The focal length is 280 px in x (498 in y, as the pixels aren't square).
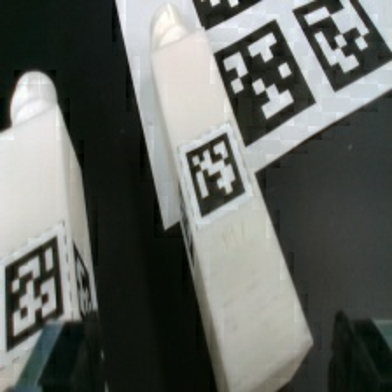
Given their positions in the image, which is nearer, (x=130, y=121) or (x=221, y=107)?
(x=221, y=107)

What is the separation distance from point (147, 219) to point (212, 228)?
4.8 centimetres

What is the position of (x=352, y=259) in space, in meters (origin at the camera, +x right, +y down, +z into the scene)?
(0.074, 0.018, 0.134)

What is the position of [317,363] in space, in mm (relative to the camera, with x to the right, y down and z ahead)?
(51, 41, 120)

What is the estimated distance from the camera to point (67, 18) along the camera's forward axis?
0.201m

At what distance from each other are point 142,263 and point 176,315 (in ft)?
0.075

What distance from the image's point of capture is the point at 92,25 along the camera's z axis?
0.198 m

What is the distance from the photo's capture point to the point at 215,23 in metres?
0.194

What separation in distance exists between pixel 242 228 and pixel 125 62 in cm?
11.6

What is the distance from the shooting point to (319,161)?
0.502 feet

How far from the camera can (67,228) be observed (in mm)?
111

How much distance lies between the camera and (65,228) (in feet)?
0.364

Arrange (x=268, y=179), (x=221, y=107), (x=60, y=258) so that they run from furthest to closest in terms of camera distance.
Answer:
1. (x=268, y=179)
2. (x=221, y=107)
3. (x=60, y=258)

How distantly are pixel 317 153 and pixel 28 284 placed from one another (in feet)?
0.470

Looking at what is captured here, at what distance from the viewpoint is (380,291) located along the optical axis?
0.129 metres

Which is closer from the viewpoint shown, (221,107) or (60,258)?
(60,258)

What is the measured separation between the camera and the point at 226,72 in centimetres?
17.8
